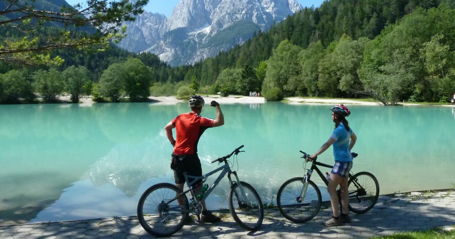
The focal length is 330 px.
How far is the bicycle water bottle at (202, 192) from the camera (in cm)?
460.2
